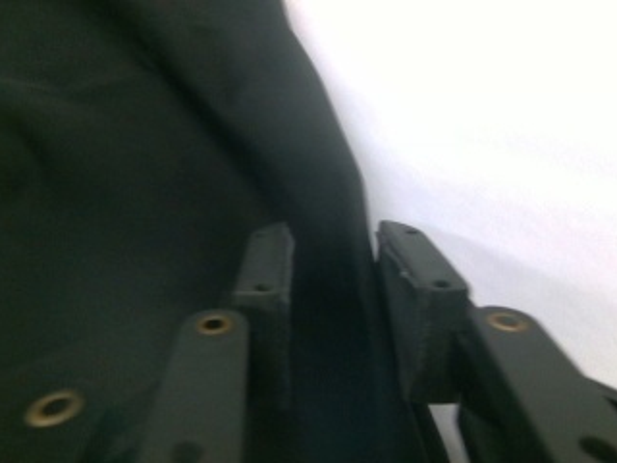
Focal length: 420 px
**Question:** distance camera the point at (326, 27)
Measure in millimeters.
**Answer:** Estimated at 189 millimetres.

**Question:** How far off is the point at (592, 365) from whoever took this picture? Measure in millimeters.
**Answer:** Estimated at 114 millimetres.

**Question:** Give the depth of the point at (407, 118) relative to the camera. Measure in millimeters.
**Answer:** 162 millimetres, roughly.

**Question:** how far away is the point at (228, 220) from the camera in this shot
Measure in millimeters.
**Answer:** The depth is 151 millimetres.

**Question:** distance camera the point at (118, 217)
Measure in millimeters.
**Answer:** Around 158 millimetres.

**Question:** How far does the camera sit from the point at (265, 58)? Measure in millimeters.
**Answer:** Looks like 176 millimetres.

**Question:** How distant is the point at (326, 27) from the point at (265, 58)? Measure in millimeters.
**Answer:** approx 36 millimetres

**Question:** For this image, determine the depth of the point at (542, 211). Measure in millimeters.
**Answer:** 138 millimetres, roughly.

